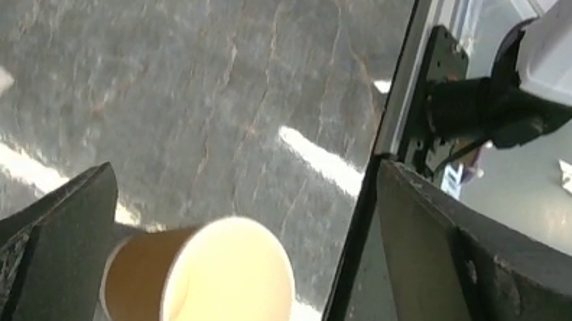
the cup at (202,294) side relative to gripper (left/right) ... left
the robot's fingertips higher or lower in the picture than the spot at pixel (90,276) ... higher
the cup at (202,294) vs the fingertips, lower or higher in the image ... lower
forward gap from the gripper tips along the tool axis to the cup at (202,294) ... 5.6 centimetres
